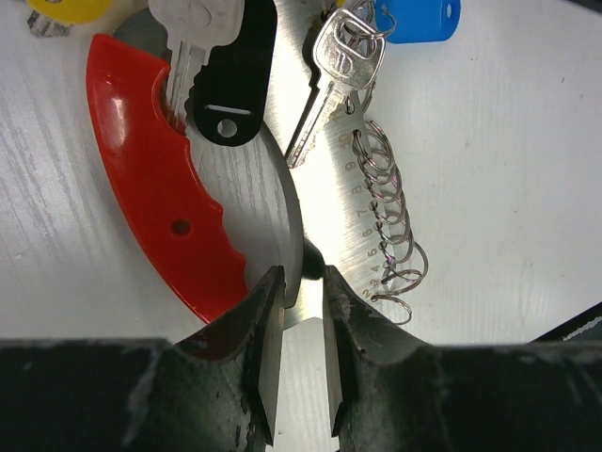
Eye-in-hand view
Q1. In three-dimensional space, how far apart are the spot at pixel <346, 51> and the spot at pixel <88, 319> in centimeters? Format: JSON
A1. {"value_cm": 12.2}

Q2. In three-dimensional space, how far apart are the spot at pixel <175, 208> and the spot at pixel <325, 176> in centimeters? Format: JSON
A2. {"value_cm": 5.6}

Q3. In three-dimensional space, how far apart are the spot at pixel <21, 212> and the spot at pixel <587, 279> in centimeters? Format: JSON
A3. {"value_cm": 32.8}

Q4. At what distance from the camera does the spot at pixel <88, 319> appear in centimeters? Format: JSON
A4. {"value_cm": 12.3}

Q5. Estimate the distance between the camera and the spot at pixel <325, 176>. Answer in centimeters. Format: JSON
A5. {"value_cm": 14.1}

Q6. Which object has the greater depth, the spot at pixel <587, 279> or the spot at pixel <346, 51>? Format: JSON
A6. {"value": "spot at pixel <587, 279>"}

